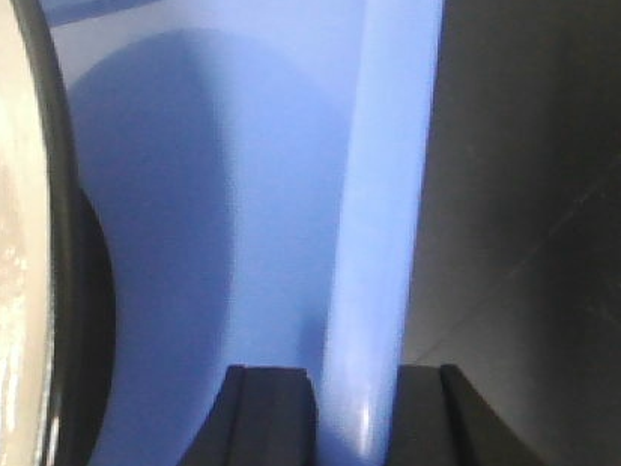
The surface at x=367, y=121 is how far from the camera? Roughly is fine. approx. 0.10 m
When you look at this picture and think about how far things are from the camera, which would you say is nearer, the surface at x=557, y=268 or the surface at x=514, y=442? the surface at x=514, y=442
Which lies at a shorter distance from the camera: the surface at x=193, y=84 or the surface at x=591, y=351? the surface at x=193, y=84
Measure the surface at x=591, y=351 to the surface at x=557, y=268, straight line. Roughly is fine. approx. 0.04 m
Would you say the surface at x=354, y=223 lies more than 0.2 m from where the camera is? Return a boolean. false
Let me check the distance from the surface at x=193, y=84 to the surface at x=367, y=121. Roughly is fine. approx. 0.09 m
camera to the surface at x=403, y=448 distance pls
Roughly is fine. approx. 0.09 m
